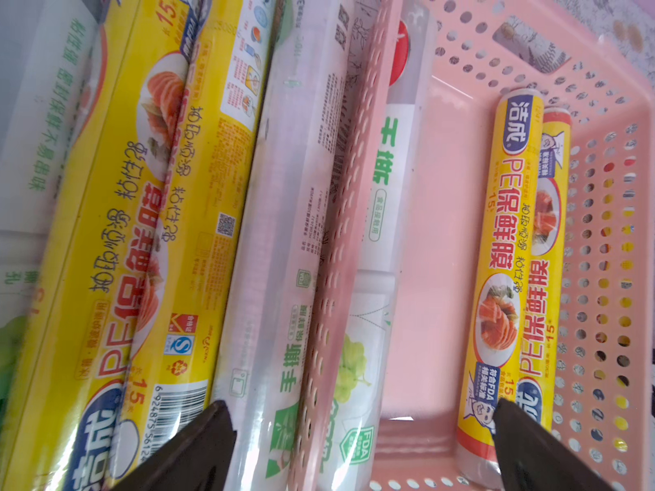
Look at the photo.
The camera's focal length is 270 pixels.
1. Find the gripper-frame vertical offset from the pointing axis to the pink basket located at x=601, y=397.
0.115 meters down
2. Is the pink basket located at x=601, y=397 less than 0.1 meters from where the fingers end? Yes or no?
no
